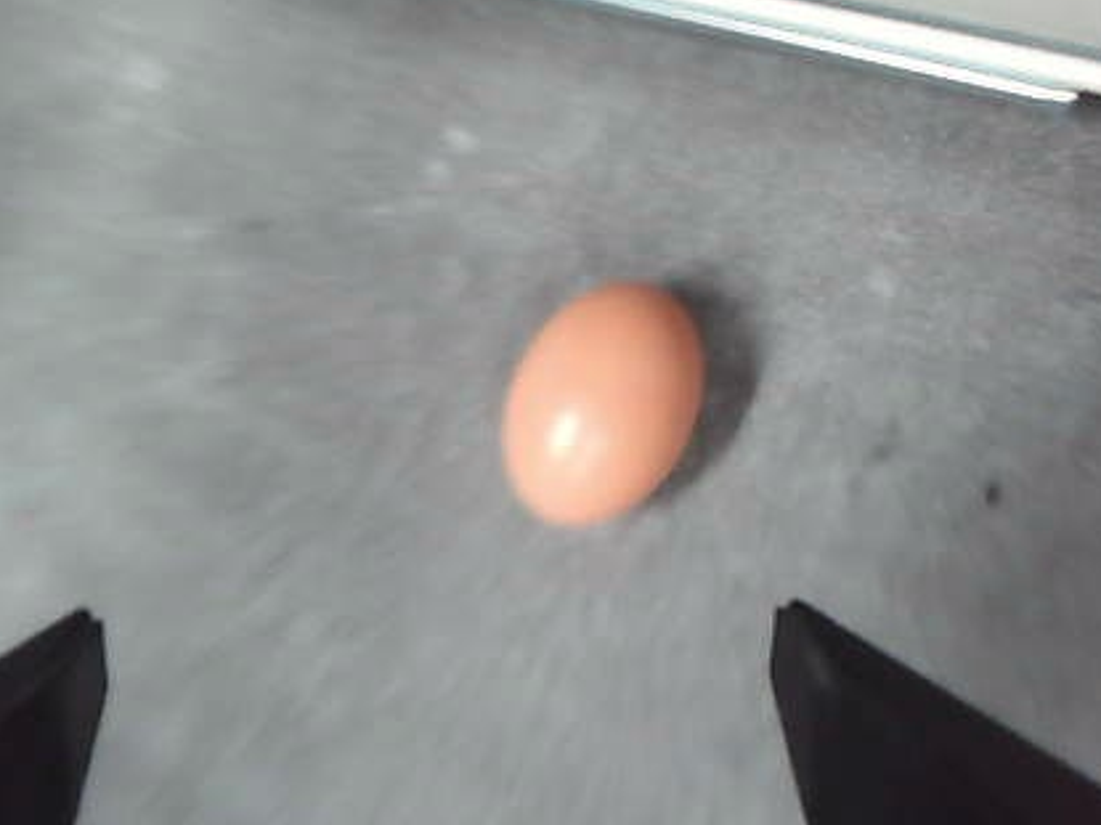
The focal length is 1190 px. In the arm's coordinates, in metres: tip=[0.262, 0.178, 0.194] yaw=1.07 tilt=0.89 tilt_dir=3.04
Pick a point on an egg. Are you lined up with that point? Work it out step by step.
Egg: at (608, 385)
Where the gripper would land if lowered vertically: (763, 784)
Offset right in the image ≈ -0.018 m
Offset up in the image ≈ 0.081 m
Image right, in the arm's axes = (cos(yaw), sin(yaw)) = (cos(1.07), sin(1.07)) = (0.480, 0.877)
Image up, in the arm's axes = (-sin(yaw), cos(yaw)) = (-0.877, 0.480)
Move = offset right × image right + offset up × image up = -0.018 × (0.480, 0.877) + 0.081 × (-0.877, 0.480) = (-0.080, 0.023) m
Goal = tip + move = (0.262, 0.178) + (-0.080, 0.023) = (0.182, 0.201) m
Length of the move = √((-0.080)² + 0.023²) = 0.083 m
Lined up (within 0.02 m)? 0.083 ≥ 0.02, so no
